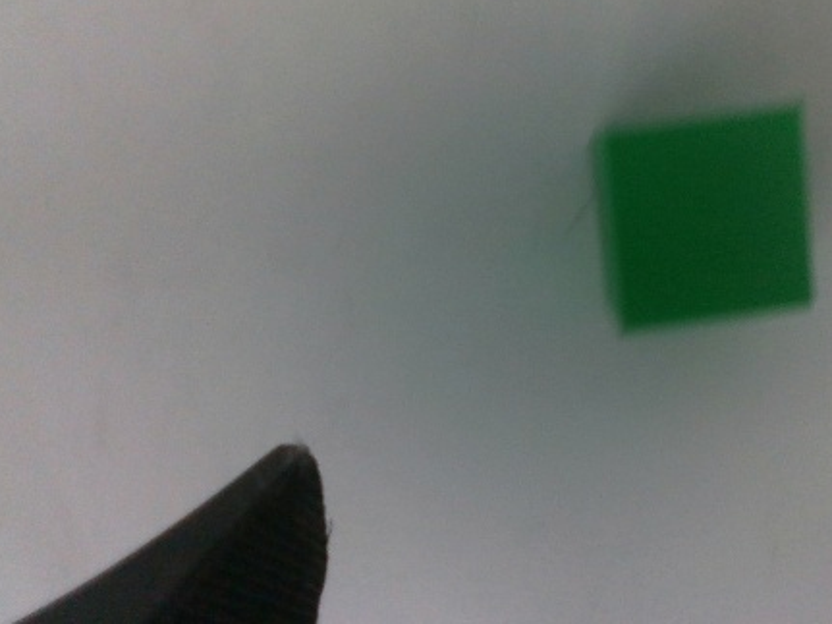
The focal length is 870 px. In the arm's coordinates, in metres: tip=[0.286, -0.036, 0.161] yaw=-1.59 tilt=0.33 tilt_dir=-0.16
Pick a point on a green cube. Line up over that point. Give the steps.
Green cube: pixel (705, 215)
Going straight down, the gripper lands at: (537, 374)
Offset right in the picture ≈ 0.038 m
Offset up in the picture ≈ 0.046 m
Picture right, in the arm's axes = (cos(yaw), sin(yaw)) = (cos(-1.59), sin(-1.59)) = (-0.019, -1.000)
Picture up, in the arm's axes = (-sin(yaw), cos(yaw)) = (1.000, -0.019)
Move = offset right · picture right + offset up · picture up = 0.038 · (-0.019, -1.000) + 0.046 · (1.000, -0.019) = (0.045, -0.039) m
New position = tip + move = (0.286, -0.036) + (0.045, -0.039) = (0.331, -0.075) m
Distance to move = √(0.045² + (-0.039)²) = 0.060 m
Lined up already (within 0.02 m)? 0.060 ≥ 0.02, so no
